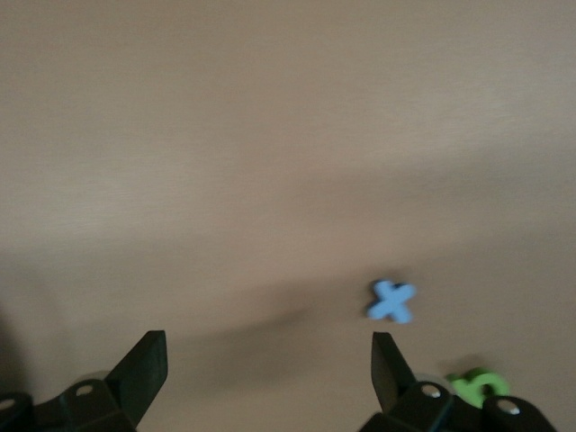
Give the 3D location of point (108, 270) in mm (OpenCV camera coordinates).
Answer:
(-114, 32, 217)

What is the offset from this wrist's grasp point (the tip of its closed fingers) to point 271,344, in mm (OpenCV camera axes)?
(-2, 16, 56)

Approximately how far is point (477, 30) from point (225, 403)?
0.911 ft

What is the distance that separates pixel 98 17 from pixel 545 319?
0.331 meters

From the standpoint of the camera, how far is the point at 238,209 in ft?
0.702

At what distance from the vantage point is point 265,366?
8.72 inches

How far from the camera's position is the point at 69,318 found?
0.220 meters

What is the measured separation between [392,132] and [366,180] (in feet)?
0.107

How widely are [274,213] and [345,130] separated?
6.6cm

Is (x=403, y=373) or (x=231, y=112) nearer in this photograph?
(x=403, y=373)

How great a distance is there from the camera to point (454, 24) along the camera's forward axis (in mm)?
205

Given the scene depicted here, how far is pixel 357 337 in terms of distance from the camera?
22.0cm

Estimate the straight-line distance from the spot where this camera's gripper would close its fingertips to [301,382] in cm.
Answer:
7.4

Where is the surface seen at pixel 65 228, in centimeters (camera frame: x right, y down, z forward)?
(-14.0, 0.5, 21.5)

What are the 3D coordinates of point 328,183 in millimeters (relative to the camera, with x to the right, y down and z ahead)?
(23, -22, 213)

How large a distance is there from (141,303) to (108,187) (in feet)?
0.246

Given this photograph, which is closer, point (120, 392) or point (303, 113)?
point (120, 392)

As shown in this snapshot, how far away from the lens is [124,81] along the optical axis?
0.684ft

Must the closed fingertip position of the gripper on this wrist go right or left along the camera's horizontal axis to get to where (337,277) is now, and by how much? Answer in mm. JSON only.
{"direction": "right", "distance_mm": 39}

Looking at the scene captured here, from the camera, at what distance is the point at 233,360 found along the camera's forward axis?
221mm

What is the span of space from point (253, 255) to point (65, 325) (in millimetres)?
129

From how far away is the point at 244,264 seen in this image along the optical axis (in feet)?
0.711

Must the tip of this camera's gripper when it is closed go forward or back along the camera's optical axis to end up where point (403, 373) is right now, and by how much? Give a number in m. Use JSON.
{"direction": "back", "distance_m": 0.048}

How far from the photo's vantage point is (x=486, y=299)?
217 millimetres
